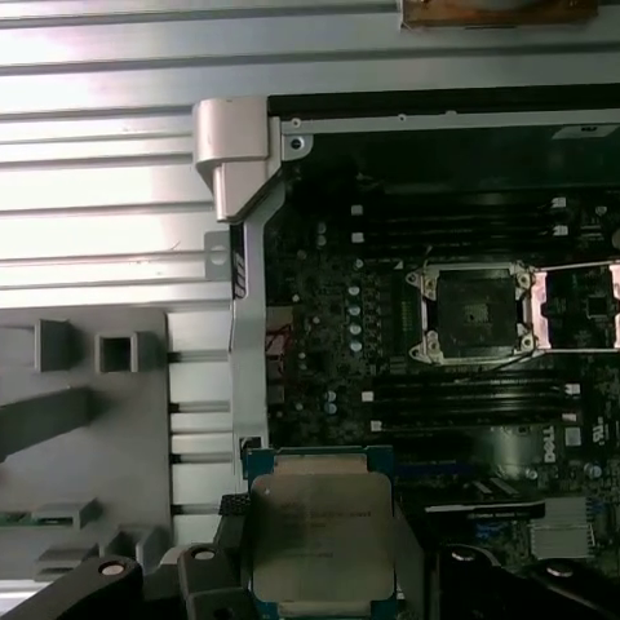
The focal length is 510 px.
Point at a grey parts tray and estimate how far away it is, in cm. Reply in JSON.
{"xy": [31, 412], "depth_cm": 31.1}
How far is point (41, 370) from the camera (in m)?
0.361
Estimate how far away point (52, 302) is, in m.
0.408
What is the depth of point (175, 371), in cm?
40.4
